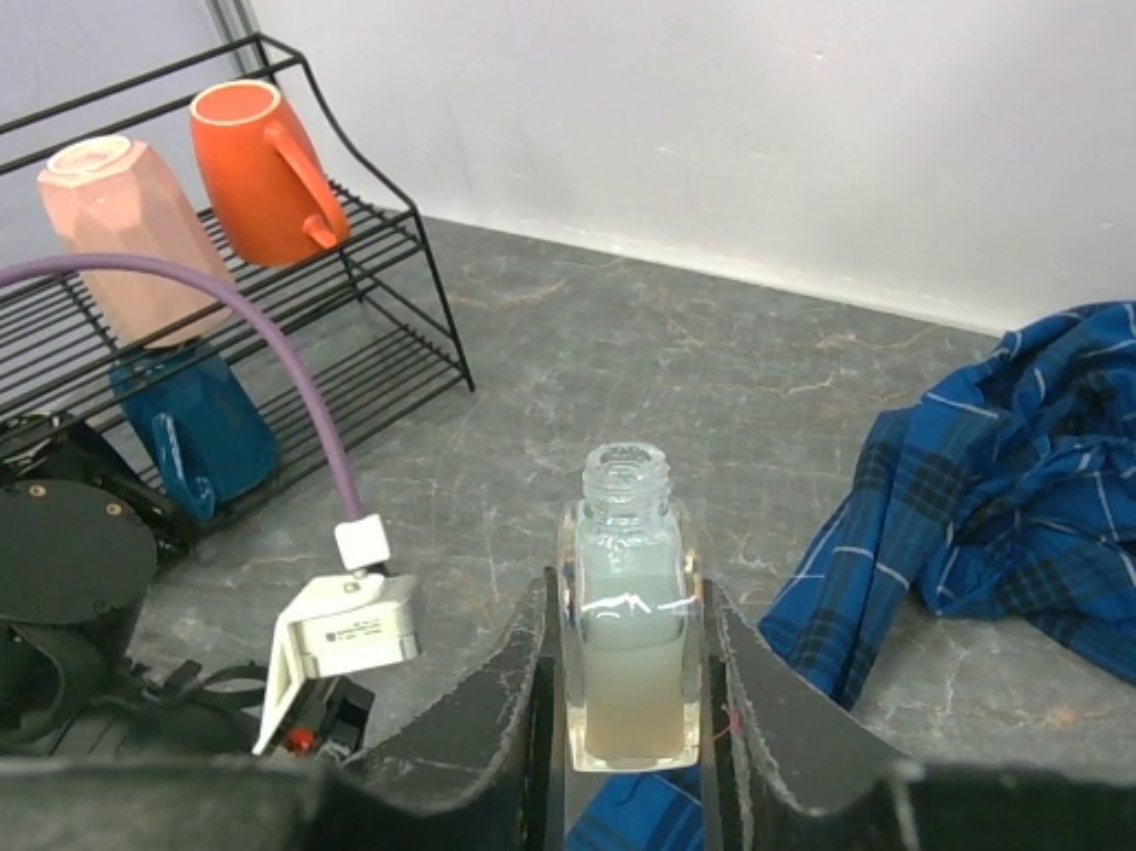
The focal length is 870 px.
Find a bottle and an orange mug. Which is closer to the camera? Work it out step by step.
Bottle: pixel (634, 629), depth: about 13.1 cm
Orange mug: pixel (281, 214), depth: about 59.0 cm
Compare the depths: 13.1 < 59.0
Closer: bottle
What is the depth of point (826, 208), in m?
0.747
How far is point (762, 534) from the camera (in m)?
0.594
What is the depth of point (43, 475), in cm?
52.3
